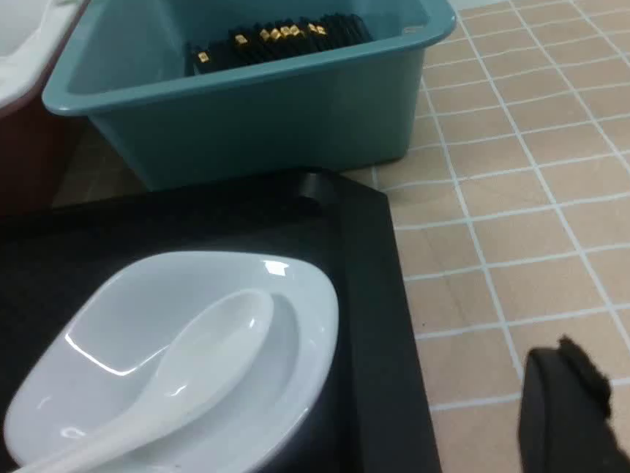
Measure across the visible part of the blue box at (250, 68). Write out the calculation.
True size ≈ 21.1 cm
Opposite edges: (57, 68), (421, 68)
Apparent size = 421 − 57 = 364 px
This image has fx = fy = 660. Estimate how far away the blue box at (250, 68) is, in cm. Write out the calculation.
Depth = focal length × true size / apparent size = 660 × 21.1 / 364 = 38.3 cm
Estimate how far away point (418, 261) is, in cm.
35.1
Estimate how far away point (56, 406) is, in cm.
27.4
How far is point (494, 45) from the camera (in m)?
0.54
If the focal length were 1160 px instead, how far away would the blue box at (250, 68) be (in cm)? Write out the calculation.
Depth = focal length × true size / apparent size = 1160 × 21.1 / 364 = 67.2 cm
